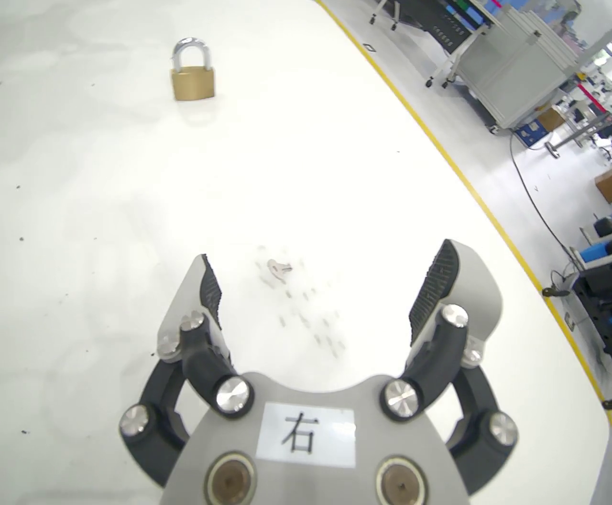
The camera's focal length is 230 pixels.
Query: Which one is more in the foreground, the small silver key at column 278, row 268 or the surface at column 216, row 132?
a) the small silver key at column 278, row 268 b) the surface at column 216, row 132
Result: a) the small silver key at column 278, row 268
Query: how far apart the small silver key at column 278, row 268 and the surface at column 210, row 50
a) 6.7 cm b) 31.2 cm c) 11.2 cm d) 18.7 cm
Result: b) 31.2 cm
Query: From the camera, how far is the padlock at column 192, row 79?
a) 14.0 cm b) 23.2 cm c) 63.9 cm d) 38.5 cm
Result: b) 23.2 cm
Query: How much further from the camera does the surface at column 381, row 312 appear to be than the surface at column 173, row 233?
a) 3.6 cm b) 6.4 cm
Result: a) 3.6 cm
Query: how much further back is the surface at column 124, row 24 compared to the surface at column 148, row 330
a) 10.6 cm b) 6.1 cm c) 18.6 cm d) 3.5 cm
Result: a) 10.6 cm
